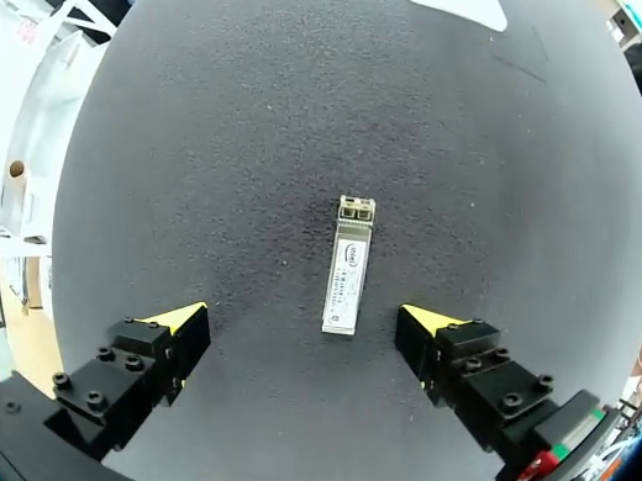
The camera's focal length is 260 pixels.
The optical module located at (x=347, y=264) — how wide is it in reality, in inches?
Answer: 0.6 inches
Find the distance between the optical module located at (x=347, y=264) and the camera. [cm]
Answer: 10.0 centimeters
